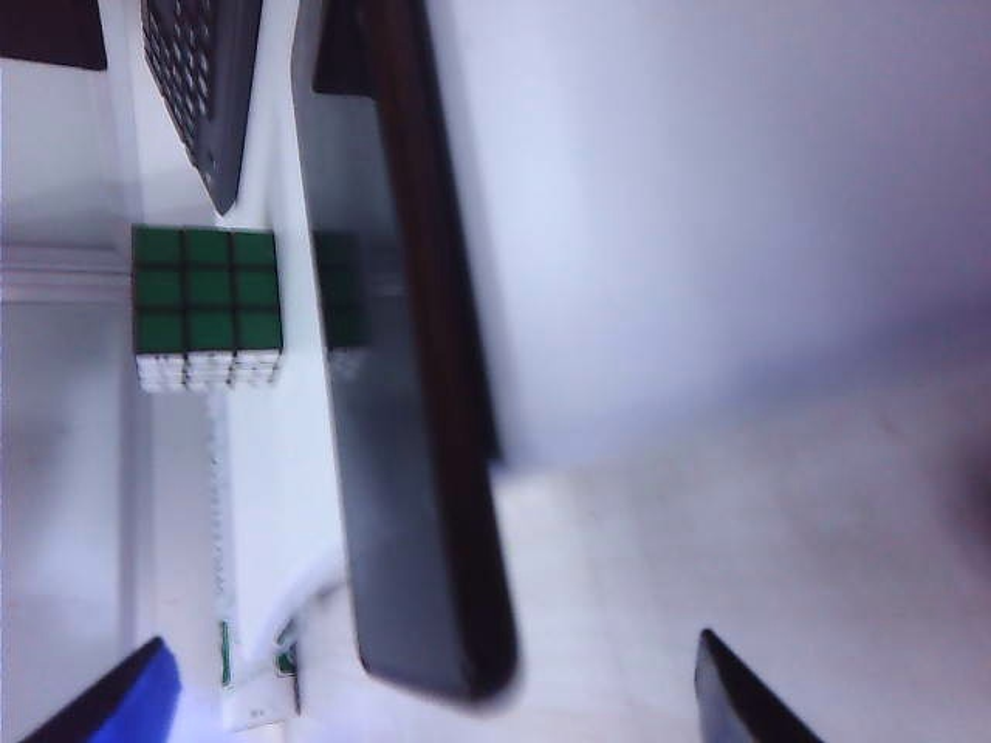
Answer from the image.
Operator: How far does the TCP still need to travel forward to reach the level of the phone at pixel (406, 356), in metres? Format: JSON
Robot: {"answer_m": 0.031}
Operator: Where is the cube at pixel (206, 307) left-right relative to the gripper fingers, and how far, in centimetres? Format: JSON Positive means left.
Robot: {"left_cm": 12.1}
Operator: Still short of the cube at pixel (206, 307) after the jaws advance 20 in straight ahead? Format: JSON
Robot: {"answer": false}
